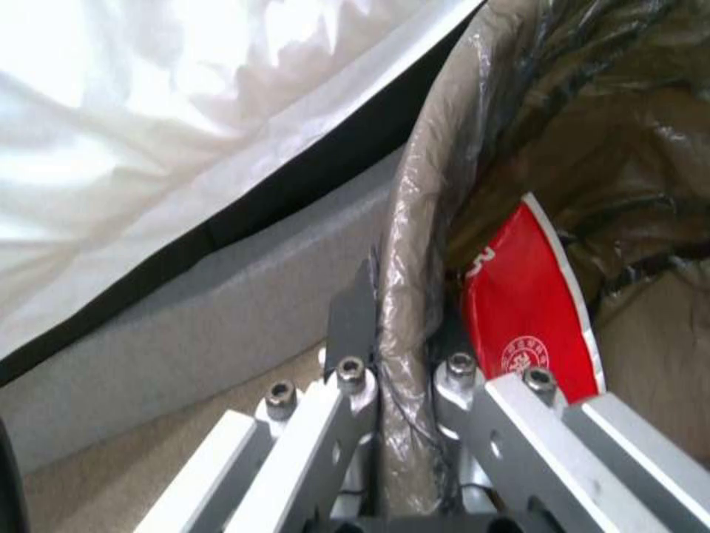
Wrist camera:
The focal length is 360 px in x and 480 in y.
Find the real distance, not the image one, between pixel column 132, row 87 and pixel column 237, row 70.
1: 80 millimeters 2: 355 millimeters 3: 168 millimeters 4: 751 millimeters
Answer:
1: 80 millimeters
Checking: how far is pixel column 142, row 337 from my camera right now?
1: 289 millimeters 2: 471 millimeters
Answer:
2: 471 millimeters
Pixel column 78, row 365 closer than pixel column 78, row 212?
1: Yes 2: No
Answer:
2: No
